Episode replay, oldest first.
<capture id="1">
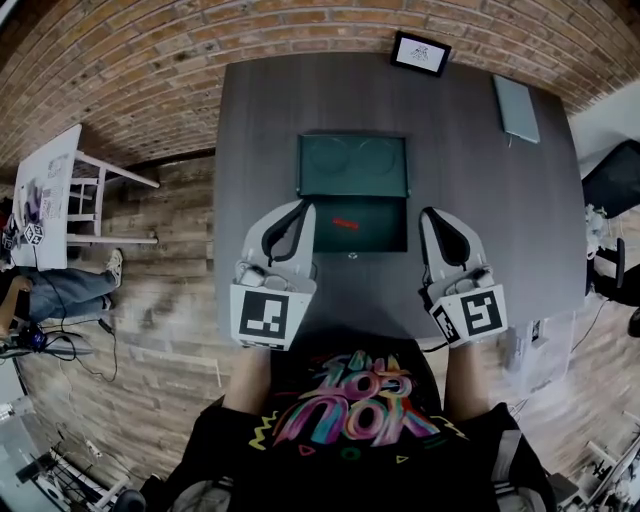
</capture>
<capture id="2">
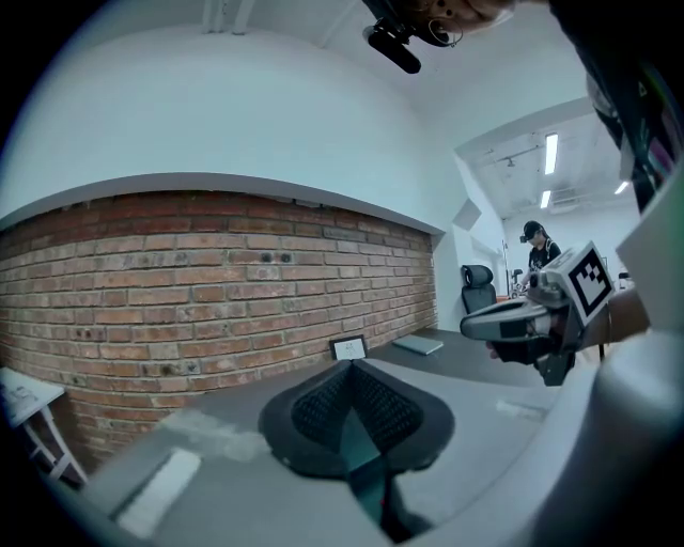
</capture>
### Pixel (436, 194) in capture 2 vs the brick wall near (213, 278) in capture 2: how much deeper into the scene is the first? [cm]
56.0 centimeters

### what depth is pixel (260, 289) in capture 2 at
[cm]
50.1 centimeters

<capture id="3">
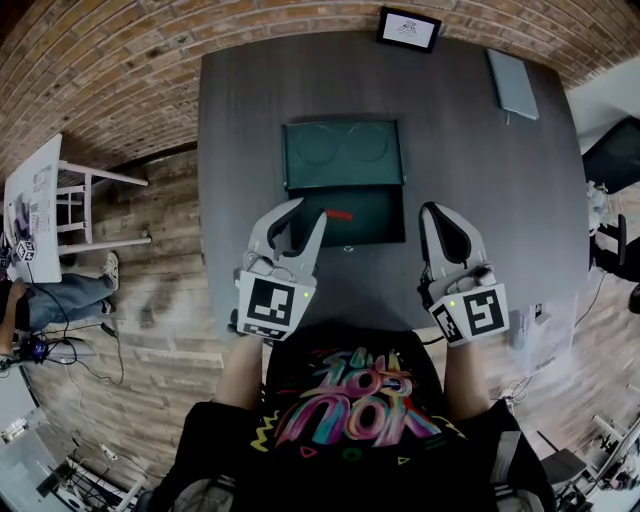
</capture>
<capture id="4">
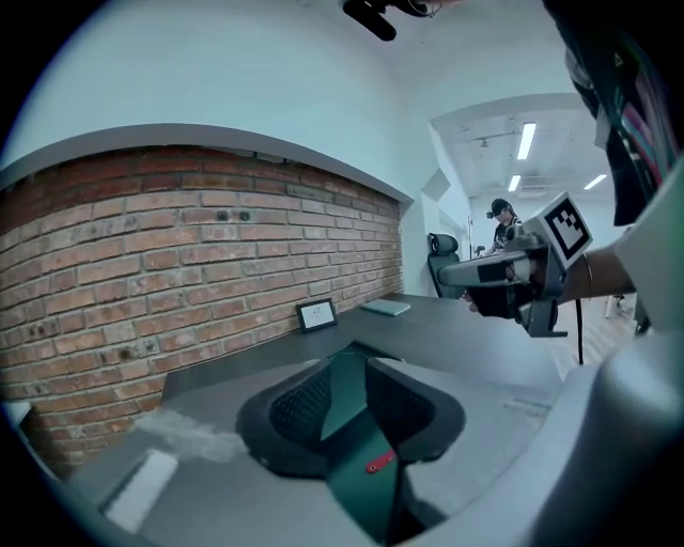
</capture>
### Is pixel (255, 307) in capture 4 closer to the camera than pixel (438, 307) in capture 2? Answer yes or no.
Yes

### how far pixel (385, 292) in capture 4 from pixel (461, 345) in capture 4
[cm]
65.2 centimeters

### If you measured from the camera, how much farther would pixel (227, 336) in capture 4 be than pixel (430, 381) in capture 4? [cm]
35.4 centimeters

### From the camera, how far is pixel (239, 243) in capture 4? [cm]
44.7 centimeters

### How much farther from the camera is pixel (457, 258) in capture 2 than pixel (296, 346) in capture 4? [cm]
46.5 centimeters

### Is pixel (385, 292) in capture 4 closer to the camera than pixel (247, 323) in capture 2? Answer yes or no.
No

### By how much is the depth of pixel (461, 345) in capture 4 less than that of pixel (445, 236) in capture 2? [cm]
63.7 centimeters

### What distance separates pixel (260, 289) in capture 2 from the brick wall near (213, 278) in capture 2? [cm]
15.3 centimeters

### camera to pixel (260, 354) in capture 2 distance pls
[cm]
47.7 centimeters

